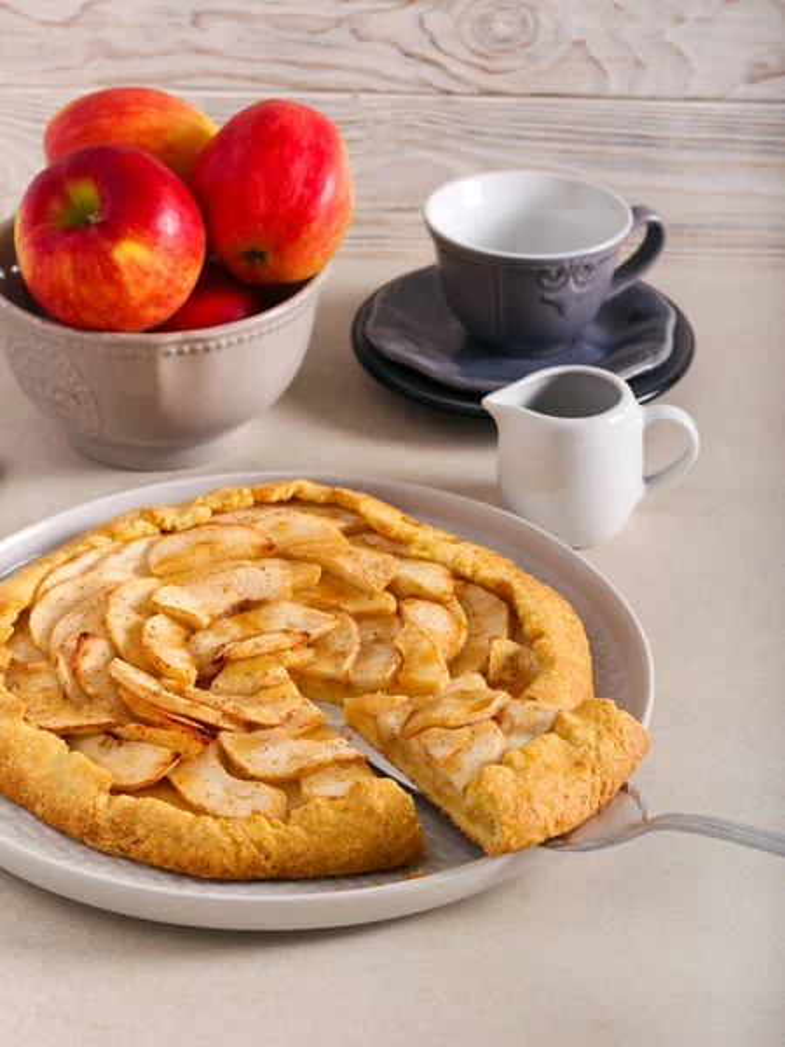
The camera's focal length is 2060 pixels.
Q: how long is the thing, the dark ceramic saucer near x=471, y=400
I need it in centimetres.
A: I make the dark ceramic saucer near x=471, y=400 about 14.0 centimetres.
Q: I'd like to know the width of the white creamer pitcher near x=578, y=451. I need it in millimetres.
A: My estimate is 81 millimetres.
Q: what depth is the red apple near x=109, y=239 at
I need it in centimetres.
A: Maybe 77.6 centimetres.
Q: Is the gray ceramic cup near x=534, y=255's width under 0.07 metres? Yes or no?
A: No
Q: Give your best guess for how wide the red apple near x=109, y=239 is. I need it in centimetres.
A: Just about 7.3 centimetres.
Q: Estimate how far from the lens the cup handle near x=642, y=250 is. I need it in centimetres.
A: I'd estimate 93.4 centimetres.
